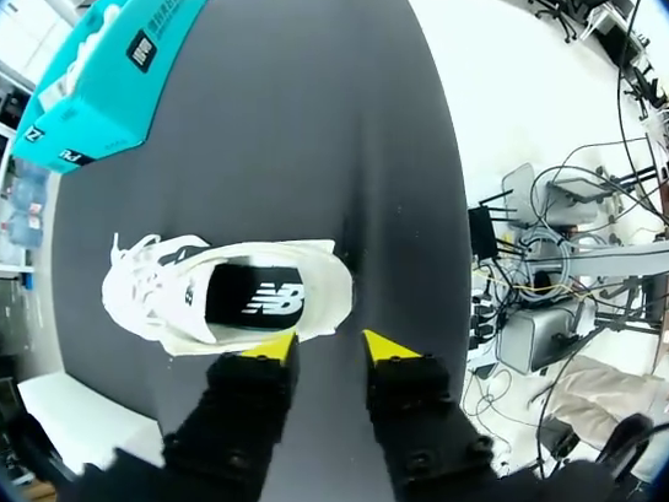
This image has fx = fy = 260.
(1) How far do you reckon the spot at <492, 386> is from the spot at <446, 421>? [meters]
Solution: Somewhere around 1.298 m.
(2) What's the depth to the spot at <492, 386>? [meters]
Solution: The spot at <492, 386> sits about 0.949 m away.
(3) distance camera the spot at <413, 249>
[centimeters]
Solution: It's 25.6 cm away.
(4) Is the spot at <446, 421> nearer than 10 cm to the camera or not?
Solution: Yes
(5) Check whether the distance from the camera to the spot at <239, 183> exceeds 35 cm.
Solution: No
